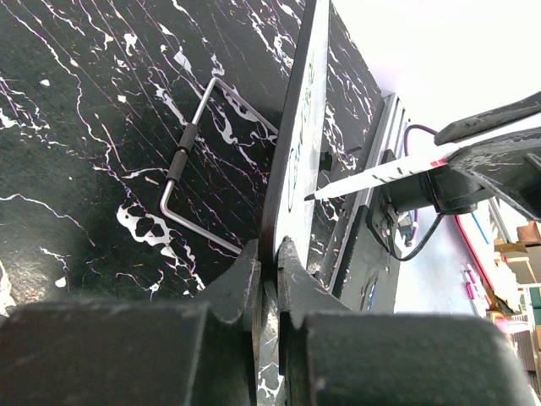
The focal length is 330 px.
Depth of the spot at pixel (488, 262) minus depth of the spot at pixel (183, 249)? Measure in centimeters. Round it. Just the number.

70

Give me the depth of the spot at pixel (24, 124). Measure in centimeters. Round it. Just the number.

20

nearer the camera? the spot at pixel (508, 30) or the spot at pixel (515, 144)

spot at pixel (515, 144)

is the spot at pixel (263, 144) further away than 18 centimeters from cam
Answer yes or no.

yes

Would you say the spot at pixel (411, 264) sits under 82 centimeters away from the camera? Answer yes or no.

yes

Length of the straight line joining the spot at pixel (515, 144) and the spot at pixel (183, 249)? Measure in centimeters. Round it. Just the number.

22

